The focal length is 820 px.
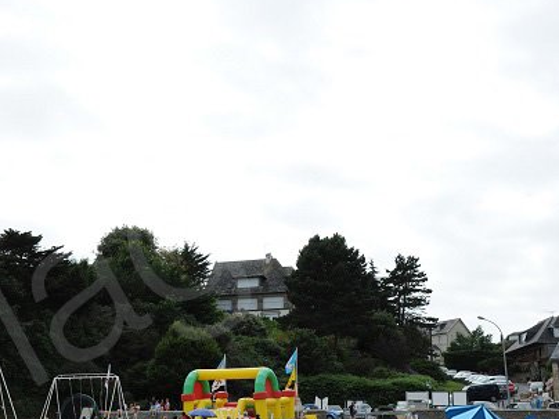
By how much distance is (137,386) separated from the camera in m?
48.7

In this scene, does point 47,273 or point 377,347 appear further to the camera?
point 377,347

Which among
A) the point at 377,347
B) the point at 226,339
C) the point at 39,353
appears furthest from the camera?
the point at 377,347

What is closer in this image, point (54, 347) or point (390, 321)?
point (54, 347)

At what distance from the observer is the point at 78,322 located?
49277 mm

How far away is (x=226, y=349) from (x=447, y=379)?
91.6 ft

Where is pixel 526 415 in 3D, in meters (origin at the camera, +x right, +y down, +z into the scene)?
(11.77, 9.86, 39.91)

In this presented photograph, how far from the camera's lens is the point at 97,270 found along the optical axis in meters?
54.6

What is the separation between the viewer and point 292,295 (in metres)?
68.7

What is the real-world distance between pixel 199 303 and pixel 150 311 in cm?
554

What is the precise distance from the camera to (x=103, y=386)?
47.2 m

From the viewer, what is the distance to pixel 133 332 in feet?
169

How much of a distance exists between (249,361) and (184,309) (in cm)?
610

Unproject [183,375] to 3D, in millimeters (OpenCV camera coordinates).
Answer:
(-5620, 9714, 47562)

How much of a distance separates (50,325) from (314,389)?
19.3 m

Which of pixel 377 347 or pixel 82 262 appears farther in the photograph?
pixel 377 347

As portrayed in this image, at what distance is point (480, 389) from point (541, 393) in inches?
327

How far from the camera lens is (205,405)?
122ft

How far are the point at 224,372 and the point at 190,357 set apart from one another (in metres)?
9.58

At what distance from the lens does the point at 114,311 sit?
52.6 meters

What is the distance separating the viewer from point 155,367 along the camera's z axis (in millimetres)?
47740

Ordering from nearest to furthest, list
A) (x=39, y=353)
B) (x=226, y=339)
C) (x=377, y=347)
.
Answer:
(x=39, y=353) → (x=226, y=339) → (x=377, y=347)

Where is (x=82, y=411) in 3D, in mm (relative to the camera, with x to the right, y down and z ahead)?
(-8575, 8801, 35132)
